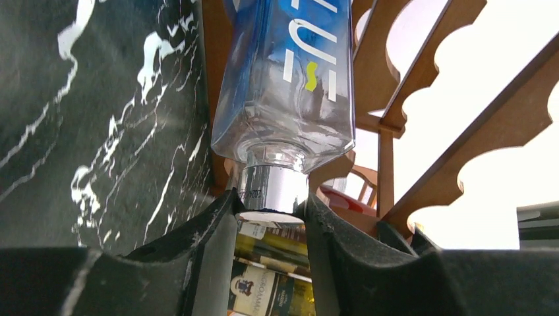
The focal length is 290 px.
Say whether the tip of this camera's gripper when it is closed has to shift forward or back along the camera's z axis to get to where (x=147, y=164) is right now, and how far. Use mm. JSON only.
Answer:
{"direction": "forward", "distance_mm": 40}

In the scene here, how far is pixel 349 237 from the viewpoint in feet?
0.277

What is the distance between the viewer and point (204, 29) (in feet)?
0.722

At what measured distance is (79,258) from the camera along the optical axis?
1.32 inches

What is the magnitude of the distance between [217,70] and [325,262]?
0.203 meters

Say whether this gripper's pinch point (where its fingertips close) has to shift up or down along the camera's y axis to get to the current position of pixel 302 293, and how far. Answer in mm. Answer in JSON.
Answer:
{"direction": "down", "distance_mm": 185}

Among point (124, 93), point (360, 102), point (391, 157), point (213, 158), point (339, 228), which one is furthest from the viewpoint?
point (391, 157)

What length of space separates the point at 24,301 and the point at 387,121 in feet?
1.600

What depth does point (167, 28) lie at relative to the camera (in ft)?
0.552

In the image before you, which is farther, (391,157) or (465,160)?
(391,157)

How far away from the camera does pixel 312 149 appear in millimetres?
140

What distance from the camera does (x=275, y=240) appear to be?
0.451 metres

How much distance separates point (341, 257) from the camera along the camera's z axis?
0.067 metres

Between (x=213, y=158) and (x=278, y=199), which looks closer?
(x=278, y=199)

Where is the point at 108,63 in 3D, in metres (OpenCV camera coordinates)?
(-0.076, -0.044, 0.128)

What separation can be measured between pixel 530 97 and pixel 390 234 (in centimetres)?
20.8

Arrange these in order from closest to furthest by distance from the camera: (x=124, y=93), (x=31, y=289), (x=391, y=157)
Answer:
1. (x=31, y=289)
2. (x=124, y=93)
3. (x=391, y=157)

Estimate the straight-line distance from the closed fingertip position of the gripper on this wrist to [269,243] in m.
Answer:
0.321

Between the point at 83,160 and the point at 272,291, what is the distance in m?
0.365

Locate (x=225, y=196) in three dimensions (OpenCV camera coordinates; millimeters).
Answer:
(-22, 16, 130)

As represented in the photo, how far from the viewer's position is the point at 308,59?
0.136 meters

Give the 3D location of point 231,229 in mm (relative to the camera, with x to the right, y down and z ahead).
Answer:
(-18, 29, 120)

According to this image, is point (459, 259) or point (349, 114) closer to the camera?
point (459, 259)

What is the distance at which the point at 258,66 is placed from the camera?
12.7 centimetres

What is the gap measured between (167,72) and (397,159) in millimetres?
373

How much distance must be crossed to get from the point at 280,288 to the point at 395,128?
0.312 metres

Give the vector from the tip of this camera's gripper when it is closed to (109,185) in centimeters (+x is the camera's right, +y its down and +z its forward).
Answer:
(-8.8, -0.4, 0.5)
